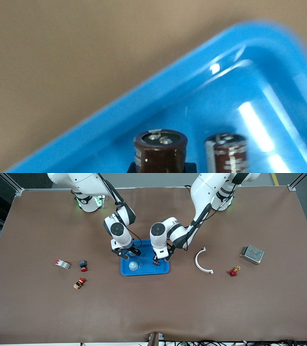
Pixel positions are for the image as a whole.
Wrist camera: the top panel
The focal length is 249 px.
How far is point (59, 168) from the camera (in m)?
0.179
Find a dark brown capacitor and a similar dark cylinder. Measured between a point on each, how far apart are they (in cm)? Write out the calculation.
Dark brown capacitor: at (160, 167), depth ≈ 12.9 cm
Similar dark cylinder: at (228, 167), depth ≈ 16.5 cm
Difference across the image ≈ 4.4 cm
Depth difference = 16.5 − 12.9 = 3.6 cm
Total distance = √(difference across the image² + depth difference²) = √(4.4² + 3.6²) = 5.7 cm
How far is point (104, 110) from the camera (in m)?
0.163
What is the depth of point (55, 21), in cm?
19.2
